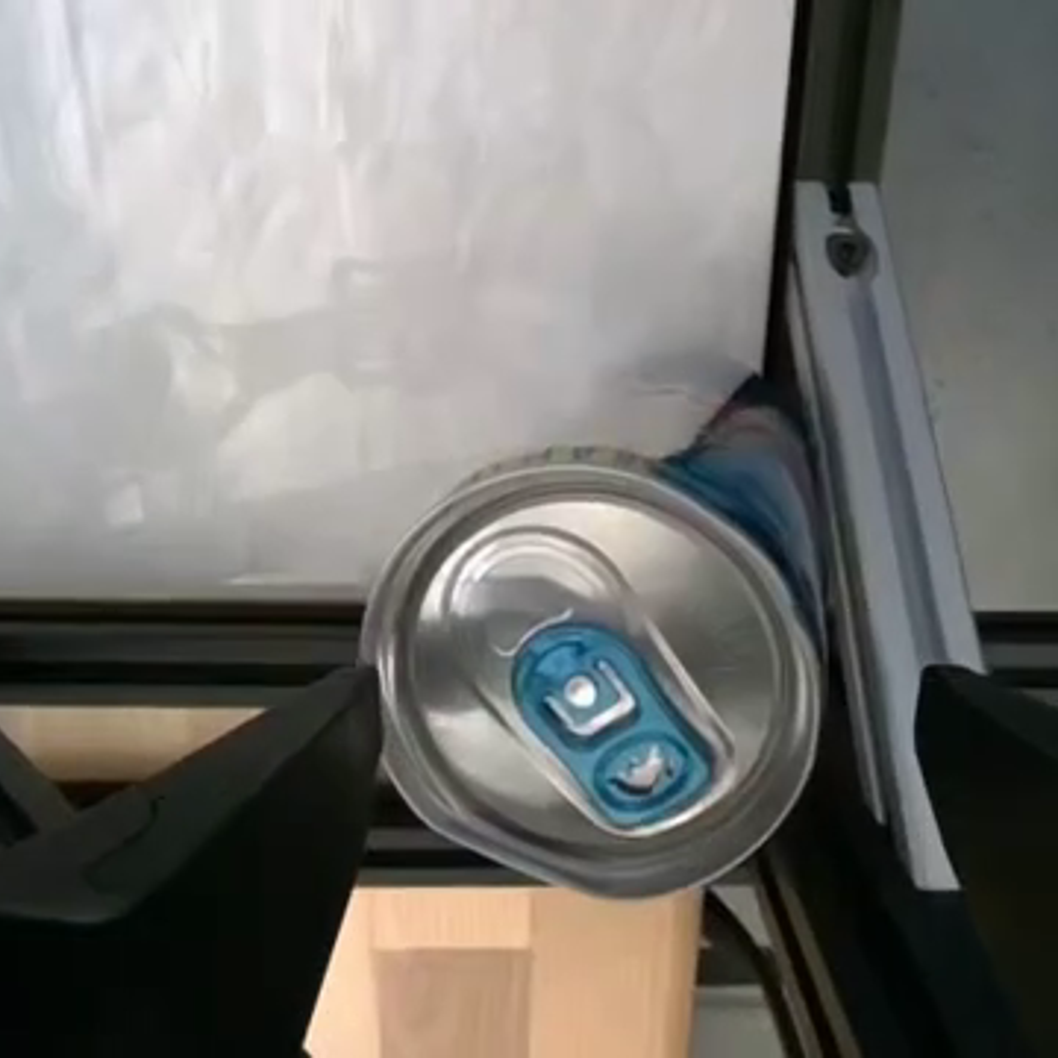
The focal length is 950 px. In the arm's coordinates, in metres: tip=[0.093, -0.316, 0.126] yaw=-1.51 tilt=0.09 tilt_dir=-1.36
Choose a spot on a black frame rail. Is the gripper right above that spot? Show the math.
Black frame rail: at (850, 89)
Going straight down, the gripper lands at: (547, 438)
Offset right in the image ≈ 0.067 m
Offset up in the image ≈ 0.079 m
Image right, in the arm's axes = (cos(yaw), sin(yaw)) = (cos(-1.51), sin(-1.51)) = (0.061, -0.998)
Image up, in the arm's axes = (-sin(yaw), cos(yaw)) = (0.998, 0.061)
Move = offset right * image right + offset up * image up = 0.067 * (0.061, -0.998) + 0.079 * (0.998, 0.061) = (0.083, -0.062) m
Target = tip + move = (0.093, -0.316) + (0.083, -0.062) = (0.176, -0.378) m
Distance to move = sqrt(0.083^2 + (-0.062)^2) = 0.104 m
Lined up (within 0.02 m)? 0.104 >= 0.02, so no
